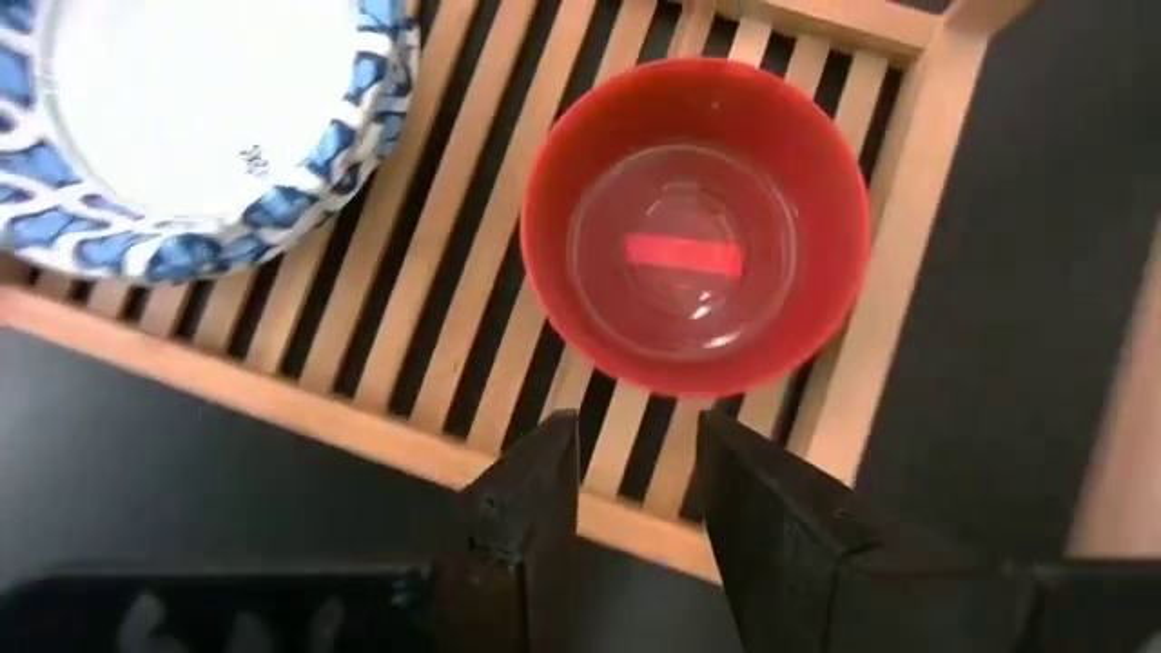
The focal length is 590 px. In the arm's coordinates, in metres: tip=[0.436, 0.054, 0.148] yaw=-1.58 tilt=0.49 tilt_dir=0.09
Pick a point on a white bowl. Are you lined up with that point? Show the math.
White bowl: at (204, 115)
Where the gripper would land: (627, 423)
Offset right in the picture ≈ -0.187 m
Offset up in the picture ≈ 0.135 m
Picture right, in the arm's axes = (cos(yaw), sin(yaw)) = (cos(-1.58), sin(-1.58)) = (-0.009, -1.000)
Picture up, in the arm's axes = (-sin(yaw), cos(yaw)) = (1.000, -0.009)
Move = offset right * picture right + offset up * picture up = -0.187 * (-0.009, -1.000) + 0.135 * (1.000, -0.009) = (0.137, 0.186) m
Target = tip + move = (0.436, 0.054) + (0.137, 0.186) = (0.573, 0.240) m
Length of the move = sqrt(0.137^2 + 0.186^2) = 0.231 m
Lined up (within 0.02 m)? 0.231 >= 0.02, so no
